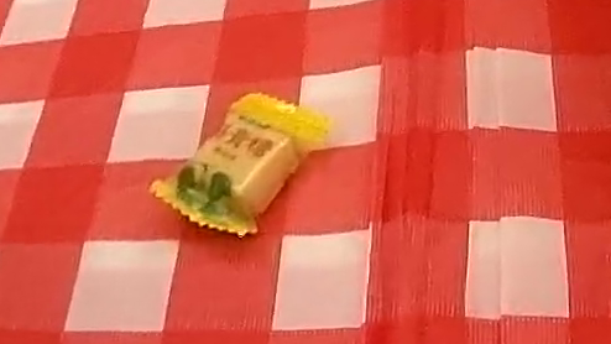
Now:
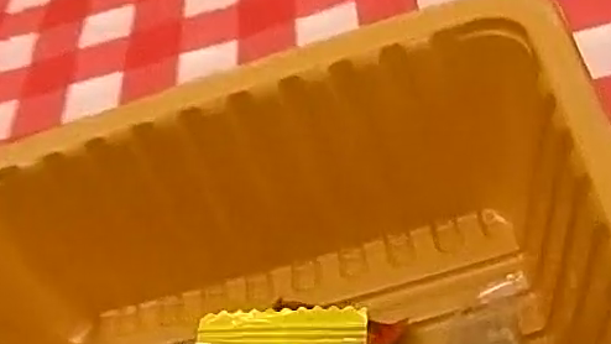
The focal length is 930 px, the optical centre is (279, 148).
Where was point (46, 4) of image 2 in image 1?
out of view
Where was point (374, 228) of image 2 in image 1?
out of view
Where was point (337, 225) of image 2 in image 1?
out of view
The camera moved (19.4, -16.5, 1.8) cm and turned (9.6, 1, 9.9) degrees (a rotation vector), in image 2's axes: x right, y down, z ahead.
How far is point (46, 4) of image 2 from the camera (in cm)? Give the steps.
Same point in image 1: out of view, so can't triangulate
Estimated depth ≈ 50.5 cm
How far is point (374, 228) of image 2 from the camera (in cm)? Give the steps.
Same point in image 1: out of view, so can't triangulate
Estimated depth ≈ 30.8 cm
